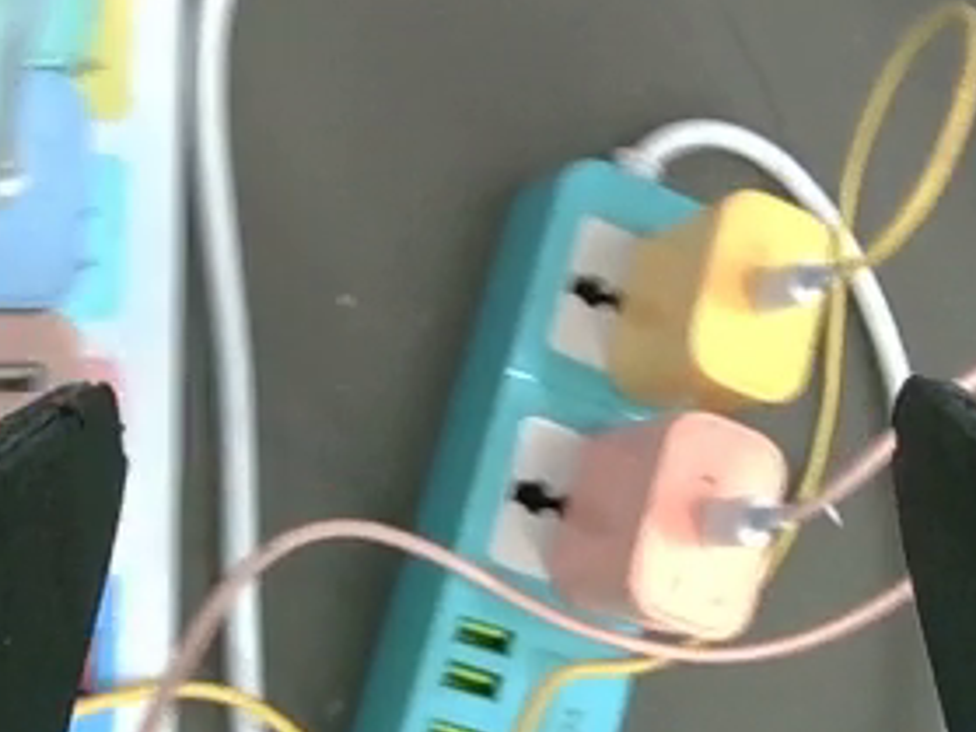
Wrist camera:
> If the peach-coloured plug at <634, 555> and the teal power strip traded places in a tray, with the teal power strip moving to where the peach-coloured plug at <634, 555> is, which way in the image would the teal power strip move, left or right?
right
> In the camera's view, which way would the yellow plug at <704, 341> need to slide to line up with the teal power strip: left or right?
left
